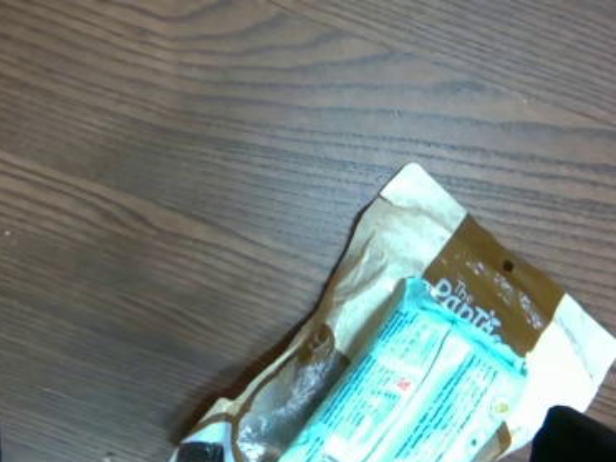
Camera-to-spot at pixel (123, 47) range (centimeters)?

28.6 cm

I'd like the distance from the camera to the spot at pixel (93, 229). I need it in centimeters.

28.7 cm

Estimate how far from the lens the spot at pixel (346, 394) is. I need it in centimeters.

25.9 cm

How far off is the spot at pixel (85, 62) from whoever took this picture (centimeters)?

28.4 cm

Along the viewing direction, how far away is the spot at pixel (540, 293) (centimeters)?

30.5 cm

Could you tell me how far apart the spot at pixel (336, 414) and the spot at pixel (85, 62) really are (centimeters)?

22.7 cm

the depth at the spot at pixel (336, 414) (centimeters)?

25.7 cm

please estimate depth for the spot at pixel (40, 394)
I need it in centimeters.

28.6 cm

